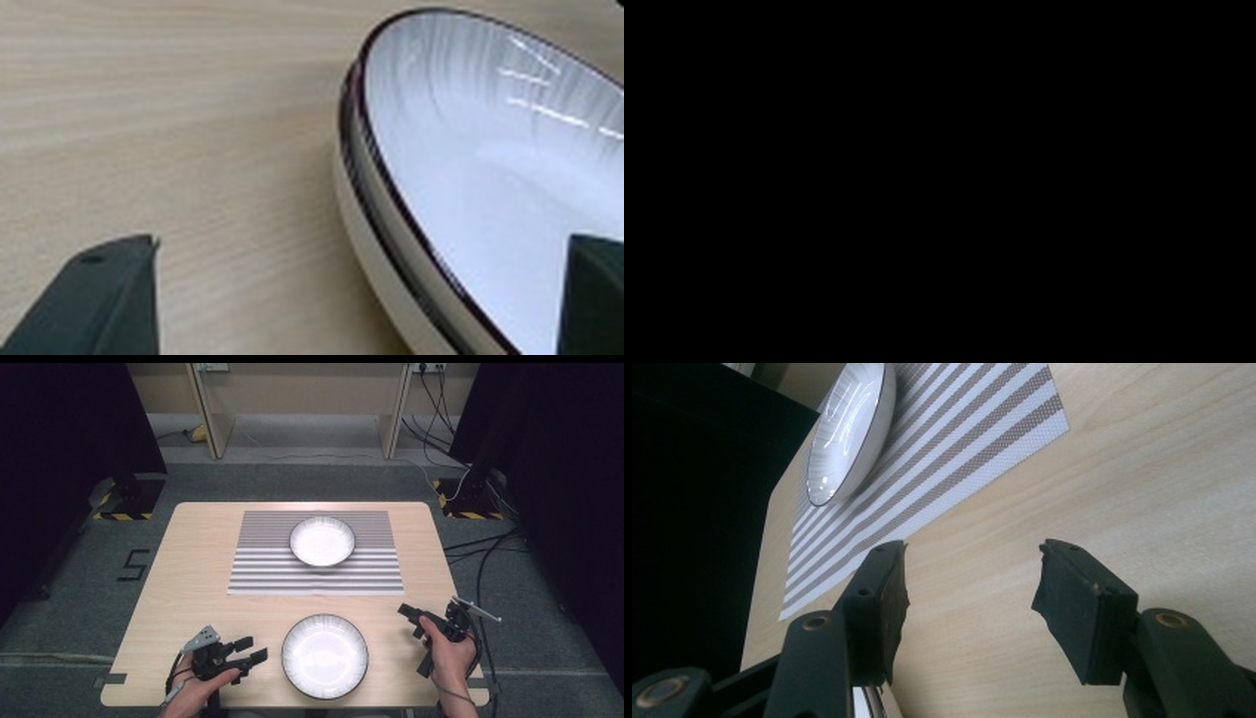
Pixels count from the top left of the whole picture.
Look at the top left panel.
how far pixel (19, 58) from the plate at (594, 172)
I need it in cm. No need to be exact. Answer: 20
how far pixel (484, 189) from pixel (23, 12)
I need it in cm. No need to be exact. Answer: 15
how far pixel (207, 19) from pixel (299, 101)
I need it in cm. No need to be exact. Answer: 4
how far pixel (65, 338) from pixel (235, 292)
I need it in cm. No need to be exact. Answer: 10
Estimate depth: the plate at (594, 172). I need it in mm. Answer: 282
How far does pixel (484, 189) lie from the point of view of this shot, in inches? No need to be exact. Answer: 10
